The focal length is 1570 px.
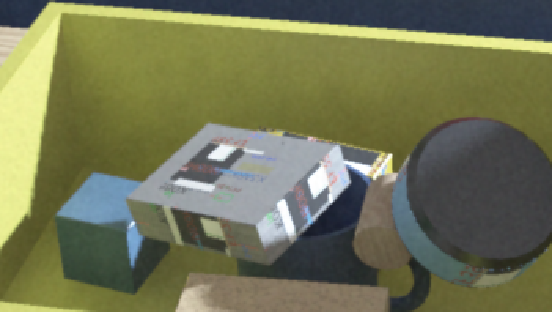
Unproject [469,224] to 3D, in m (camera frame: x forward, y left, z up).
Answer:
(0.781, -0.097, -0.034)

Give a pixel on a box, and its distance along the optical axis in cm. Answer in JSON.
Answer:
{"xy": [239, 193], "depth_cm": 82.6}

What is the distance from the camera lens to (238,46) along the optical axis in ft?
3.167

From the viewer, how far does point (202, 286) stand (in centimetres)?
79.9

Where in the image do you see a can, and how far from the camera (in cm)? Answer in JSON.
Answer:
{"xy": [477, 202], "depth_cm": 78.8}

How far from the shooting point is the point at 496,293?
916 millimetres

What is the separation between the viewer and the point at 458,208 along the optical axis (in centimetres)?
78.4

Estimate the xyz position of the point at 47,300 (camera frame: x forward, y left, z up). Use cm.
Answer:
(93.2, 13.5, -8.5)

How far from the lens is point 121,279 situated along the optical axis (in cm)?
92.8

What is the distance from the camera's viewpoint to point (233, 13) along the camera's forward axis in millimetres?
1299

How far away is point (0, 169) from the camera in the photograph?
3.005 ft

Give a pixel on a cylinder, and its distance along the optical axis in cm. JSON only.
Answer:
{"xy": [379, 227], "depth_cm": 81.1}

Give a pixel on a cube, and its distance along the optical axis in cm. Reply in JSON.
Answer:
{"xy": [106, 237], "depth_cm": 91.4}

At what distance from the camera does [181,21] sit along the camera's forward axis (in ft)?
3.172
